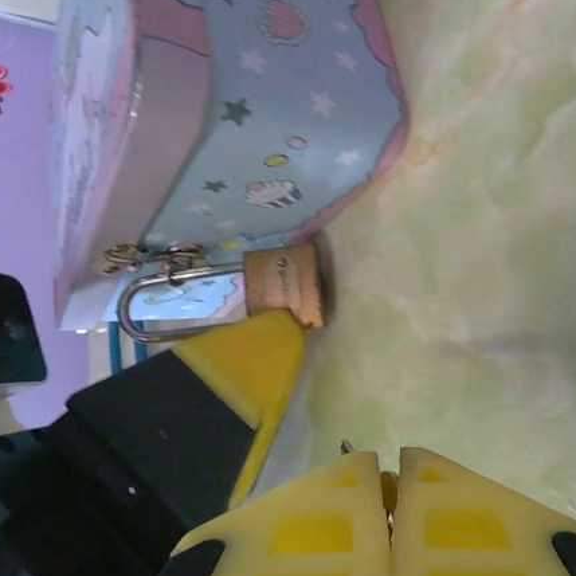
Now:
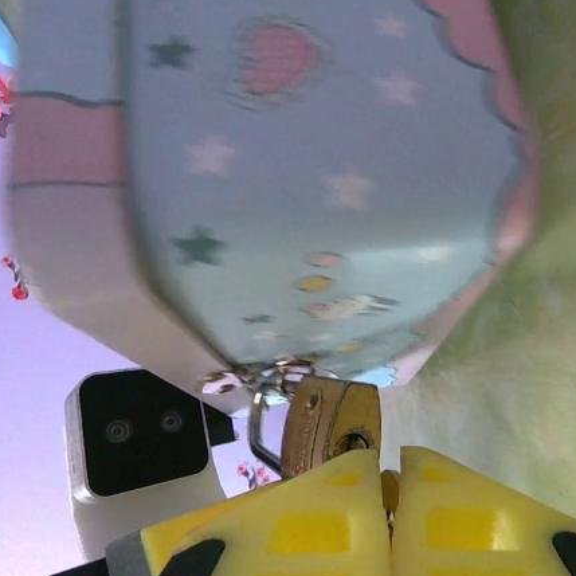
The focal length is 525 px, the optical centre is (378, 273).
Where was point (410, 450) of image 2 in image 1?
on the gripper
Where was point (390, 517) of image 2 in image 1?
on the gripper
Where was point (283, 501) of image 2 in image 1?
on the gripper
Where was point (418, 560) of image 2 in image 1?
on the gripper
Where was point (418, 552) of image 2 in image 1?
on the gripper
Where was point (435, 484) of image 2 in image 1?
on the gripper
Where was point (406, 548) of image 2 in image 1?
on the gripper
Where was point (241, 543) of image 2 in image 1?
on the gripper
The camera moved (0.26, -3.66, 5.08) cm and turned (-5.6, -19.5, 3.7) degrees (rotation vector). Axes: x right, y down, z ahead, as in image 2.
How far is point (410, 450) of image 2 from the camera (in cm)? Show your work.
Same point in image 1: it moves with the camera, so can't triangulate
Depth: about 8.9 cm
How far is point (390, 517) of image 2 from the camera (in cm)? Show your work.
Same point in image 1: it moves with the camera, so can't triangulate
Depth: about 7.0 cm
